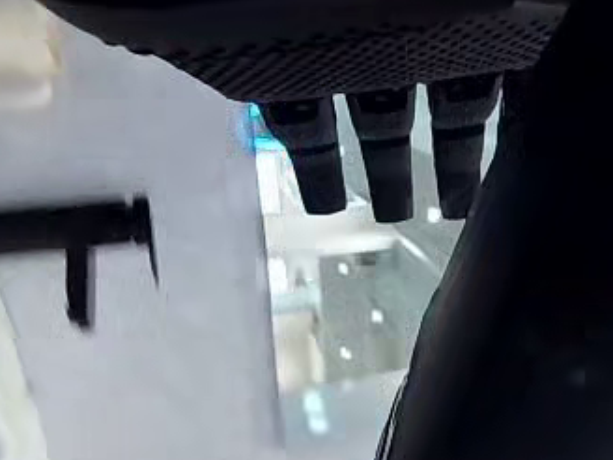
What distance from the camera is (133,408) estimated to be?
78.0 centimetres

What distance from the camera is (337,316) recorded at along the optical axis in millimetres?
788

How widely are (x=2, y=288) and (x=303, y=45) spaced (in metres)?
0.724

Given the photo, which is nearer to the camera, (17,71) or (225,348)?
(17,71)

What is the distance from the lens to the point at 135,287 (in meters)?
0.731

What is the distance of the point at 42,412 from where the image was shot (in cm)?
76.0

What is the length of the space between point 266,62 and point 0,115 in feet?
2.152

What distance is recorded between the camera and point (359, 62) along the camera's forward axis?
0.238ft

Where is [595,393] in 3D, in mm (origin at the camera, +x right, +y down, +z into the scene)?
(28, 16, 50)

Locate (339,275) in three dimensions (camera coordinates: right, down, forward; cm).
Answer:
(4.5, 6.3, 76.8)

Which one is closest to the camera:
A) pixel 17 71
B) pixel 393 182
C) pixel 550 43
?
pixel 550 43

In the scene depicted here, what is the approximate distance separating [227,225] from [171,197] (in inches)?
2.71

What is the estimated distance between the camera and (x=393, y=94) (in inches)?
5.22

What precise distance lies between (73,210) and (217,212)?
5.81 inches

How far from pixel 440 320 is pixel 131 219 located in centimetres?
61.1

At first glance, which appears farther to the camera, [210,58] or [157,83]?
[157,83]

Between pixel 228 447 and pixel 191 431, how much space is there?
0.059 meters

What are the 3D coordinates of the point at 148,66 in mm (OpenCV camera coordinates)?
(-158, -168, 657)

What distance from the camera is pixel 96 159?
679mm

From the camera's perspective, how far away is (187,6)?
0.057 meters

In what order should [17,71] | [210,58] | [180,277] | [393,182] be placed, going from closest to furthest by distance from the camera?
[210,58]
[393,182]
[17,71]
[180,277]

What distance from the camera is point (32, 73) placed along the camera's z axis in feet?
1.894

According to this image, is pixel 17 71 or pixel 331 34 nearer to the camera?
pixel 331 34
